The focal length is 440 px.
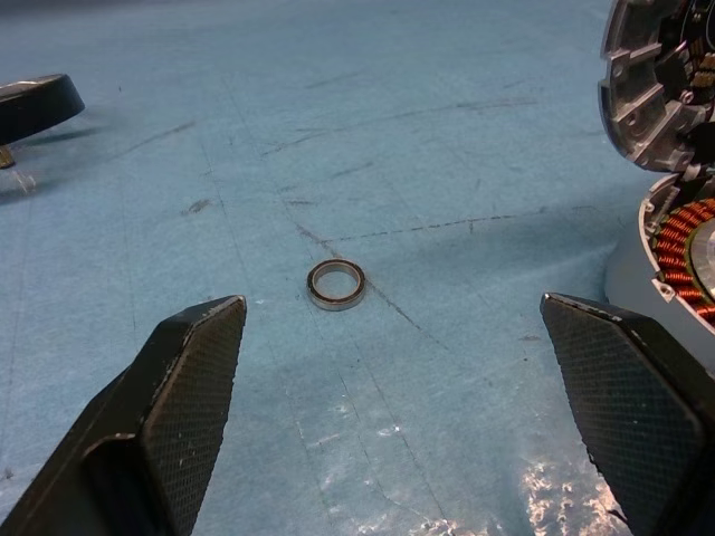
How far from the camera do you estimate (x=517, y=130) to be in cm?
22.5

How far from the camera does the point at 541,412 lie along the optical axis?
4.84 inches

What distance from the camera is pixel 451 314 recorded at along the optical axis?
0.147m

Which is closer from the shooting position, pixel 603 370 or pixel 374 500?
pixel 603 370

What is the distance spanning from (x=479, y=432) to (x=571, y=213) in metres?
0.107

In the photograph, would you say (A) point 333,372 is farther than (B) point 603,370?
Yes

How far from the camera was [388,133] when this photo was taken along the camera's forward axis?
0.738 feet

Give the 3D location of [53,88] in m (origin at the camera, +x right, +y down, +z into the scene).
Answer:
(-0.128, -0.077, 0.183)

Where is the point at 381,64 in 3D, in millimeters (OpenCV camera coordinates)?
(17, -133, 281)

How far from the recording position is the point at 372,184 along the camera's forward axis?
0.196 metres

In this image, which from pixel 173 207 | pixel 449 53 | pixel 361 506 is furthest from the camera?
pixel 449 53

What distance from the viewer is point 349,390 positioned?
5.07 inches

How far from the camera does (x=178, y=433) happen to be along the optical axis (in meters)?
0.067

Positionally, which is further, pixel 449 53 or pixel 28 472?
pixel 449 53

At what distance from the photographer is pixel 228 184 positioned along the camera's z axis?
197mm

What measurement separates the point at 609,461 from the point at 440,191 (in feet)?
0.438

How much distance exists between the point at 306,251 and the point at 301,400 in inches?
2.39

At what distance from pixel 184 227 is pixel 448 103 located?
0.159m

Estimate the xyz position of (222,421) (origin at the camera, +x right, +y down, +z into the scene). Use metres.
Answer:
(-0.027, 0.031, 0.089)

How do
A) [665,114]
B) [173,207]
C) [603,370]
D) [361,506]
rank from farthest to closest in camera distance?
[173,207] > [665,114] > [361,506] > [603,370]

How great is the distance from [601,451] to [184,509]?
0.075 metres

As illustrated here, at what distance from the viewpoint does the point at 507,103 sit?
244 mm

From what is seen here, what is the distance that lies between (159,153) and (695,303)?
0.223m
